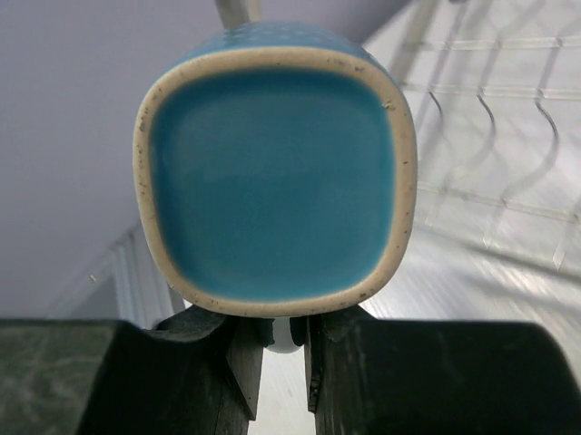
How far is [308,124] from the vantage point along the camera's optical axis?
0.063 m

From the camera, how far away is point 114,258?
51.5cm

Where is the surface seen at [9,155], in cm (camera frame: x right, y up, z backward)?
(-30.6, 6.4, -37.4)

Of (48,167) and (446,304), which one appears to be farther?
(48,167)

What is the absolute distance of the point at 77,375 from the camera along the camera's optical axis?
31 millimetres

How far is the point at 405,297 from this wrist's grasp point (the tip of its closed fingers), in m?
0.169

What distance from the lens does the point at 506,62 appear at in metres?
0.308

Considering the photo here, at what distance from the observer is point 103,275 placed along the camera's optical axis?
519 millimetres

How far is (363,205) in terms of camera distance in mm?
67

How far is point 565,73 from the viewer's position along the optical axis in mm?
279

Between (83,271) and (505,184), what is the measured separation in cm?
56.9

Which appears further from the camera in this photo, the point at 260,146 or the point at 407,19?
the point at 407,19

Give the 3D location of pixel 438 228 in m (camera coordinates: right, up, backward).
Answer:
(0.115, -0.010, -0.289)

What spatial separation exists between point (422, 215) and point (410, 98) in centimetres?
12.5

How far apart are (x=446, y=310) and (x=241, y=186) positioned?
24.5 cm

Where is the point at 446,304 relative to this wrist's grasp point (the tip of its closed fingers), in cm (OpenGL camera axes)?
(11.7, -4.8, -11.8)

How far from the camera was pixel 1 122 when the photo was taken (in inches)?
13.75

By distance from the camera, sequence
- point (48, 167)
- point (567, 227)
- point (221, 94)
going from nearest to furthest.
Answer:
point (221, 94) → point (567, 227) → point (48, 167)

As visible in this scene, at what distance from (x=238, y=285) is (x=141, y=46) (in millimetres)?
365

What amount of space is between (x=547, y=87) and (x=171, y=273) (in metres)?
0.330

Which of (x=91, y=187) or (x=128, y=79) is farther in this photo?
(x=91, y=187)

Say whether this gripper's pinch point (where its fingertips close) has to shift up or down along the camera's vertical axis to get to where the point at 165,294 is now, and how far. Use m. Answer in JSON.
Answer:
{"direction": "down", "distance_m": 0.077}

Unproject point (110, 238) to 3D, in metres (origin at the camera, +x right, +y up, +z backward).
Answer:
(-0.274, -0.033, -0.518)

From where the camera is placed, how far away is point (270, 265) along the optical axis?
71mm

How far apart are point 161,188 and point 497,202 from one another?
27.3 centimetres

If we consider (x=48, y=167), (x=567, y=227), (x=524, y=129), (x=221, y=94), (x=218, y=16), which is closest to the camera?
(x=221, y=94)

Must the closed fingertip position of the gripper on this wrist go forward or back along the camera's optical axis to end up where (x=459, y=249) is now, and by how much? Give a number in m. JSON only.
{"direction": "forward", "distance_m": 0.126}
